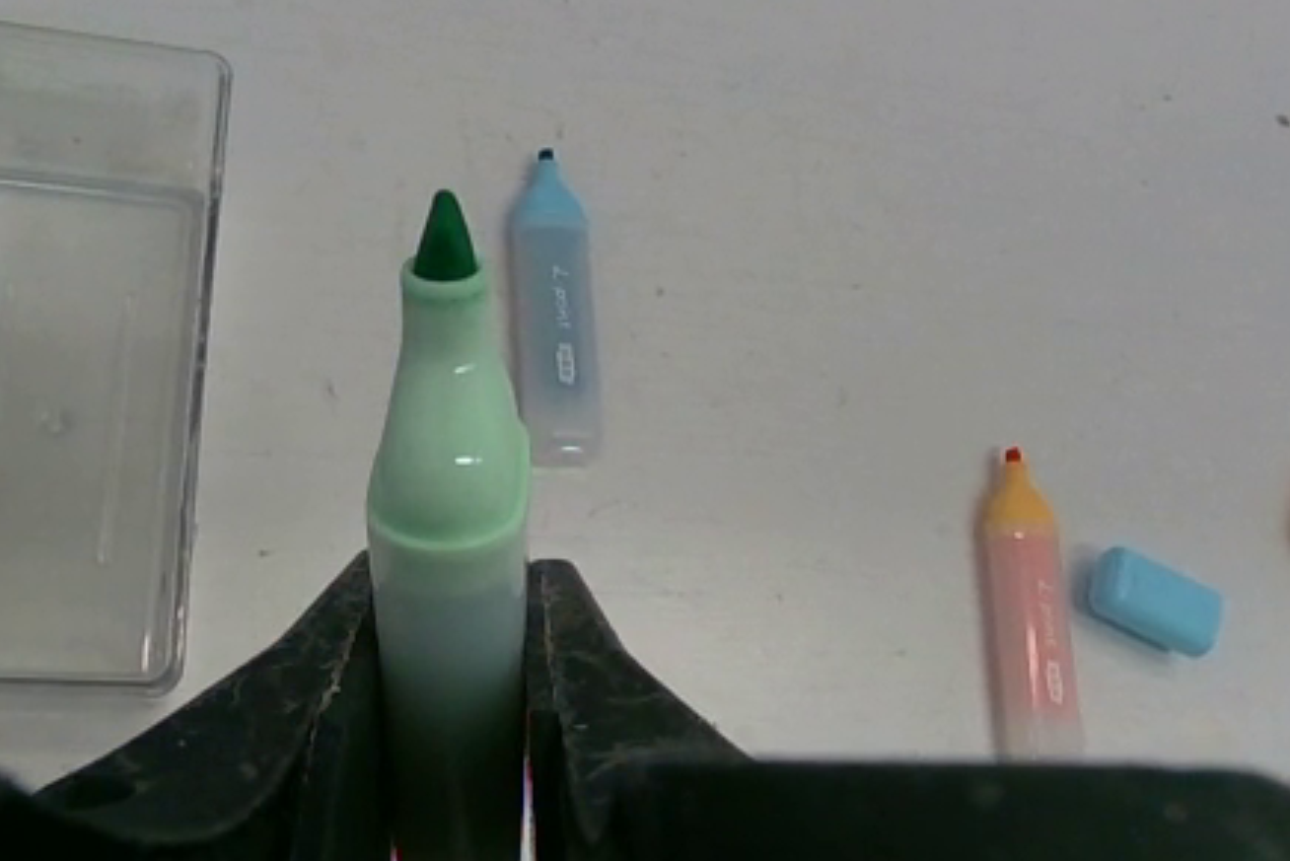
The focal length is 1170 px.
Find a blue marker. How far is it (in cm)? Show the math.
Location: (548, 235)
Endpoints: (516, 309), (590, 304)
Size in the image = √((590 - 516)² + (309 - 304)²) = 74 px
Real size ≈ 2.3 cm
Depth = focal length · real size / size in the image = 1170 · 2.3 / 74 = 36.4 cm
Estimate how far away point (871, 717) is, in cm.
35.0
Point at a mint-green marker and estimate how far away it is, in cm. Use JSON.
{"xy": [451, 483], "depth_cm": 9.8}
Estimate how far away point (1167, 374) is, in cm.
41.6
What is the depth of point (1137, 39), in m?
0.464
